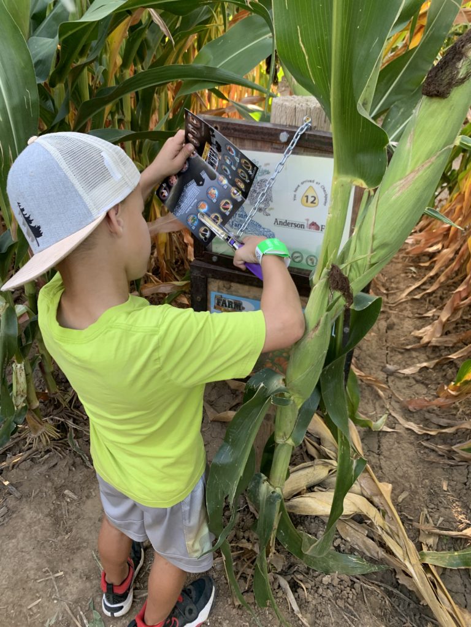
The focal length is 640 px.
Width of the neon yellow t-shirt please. ~0.35 metres.
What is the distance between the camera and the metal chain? ~1.18 metres.
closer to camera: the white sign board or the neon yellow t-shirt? The neon yellow t-shirt.
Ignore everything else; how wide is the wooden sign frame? ~0.38 metres.
